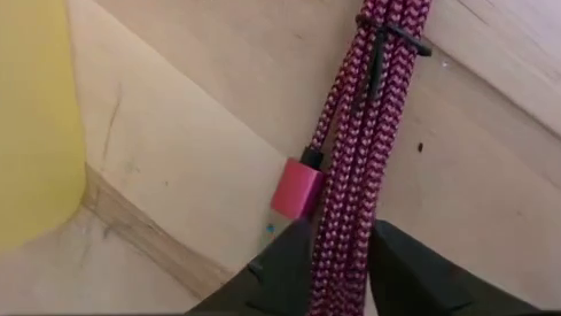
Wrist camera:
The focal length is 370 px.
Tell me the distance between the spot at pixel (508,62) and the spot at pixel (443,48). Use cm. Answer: roughly 1.9 centimeters
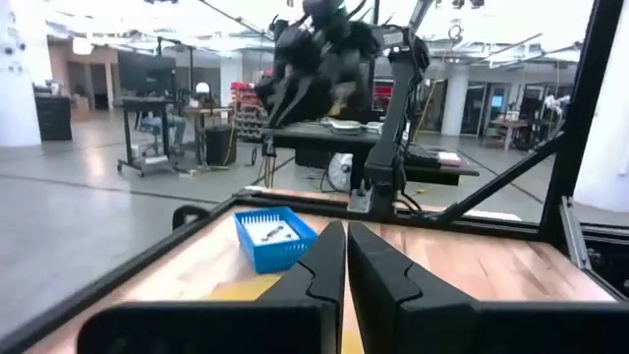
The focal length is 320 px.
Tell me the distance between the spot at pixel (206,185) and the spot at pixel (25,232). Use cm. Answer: roughly 129.5 centimeters
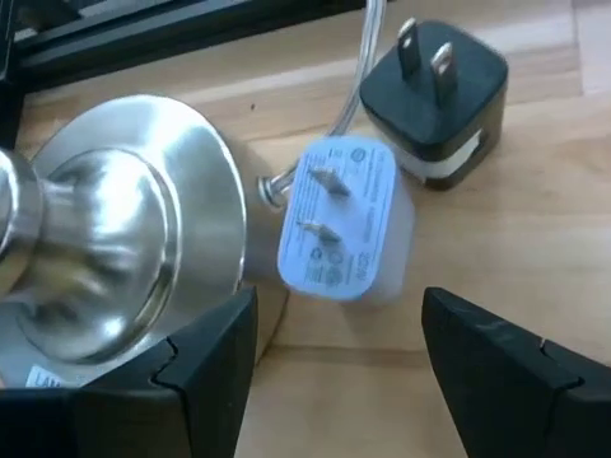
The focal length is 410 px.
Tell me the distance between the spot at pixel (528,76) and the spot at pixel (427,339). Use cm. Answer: roughly 9.8 centimeters
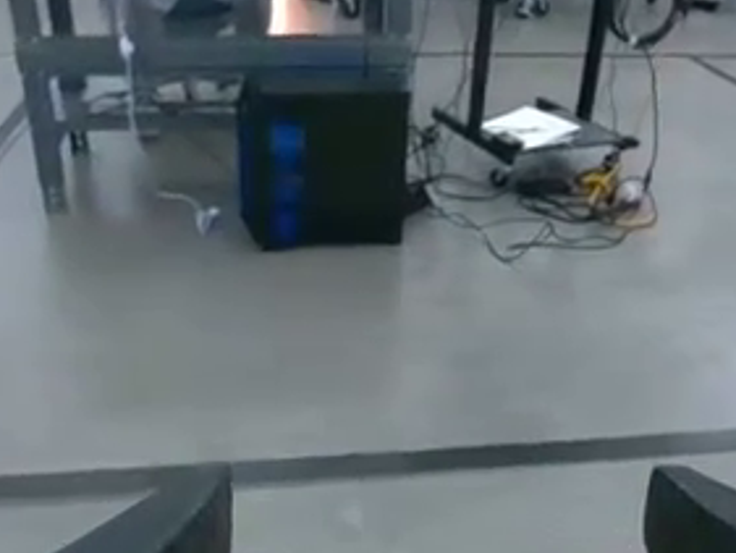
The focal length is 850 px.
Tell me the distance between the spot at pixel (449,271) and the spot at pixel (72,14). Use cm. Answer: roughly 141.0 centimeters
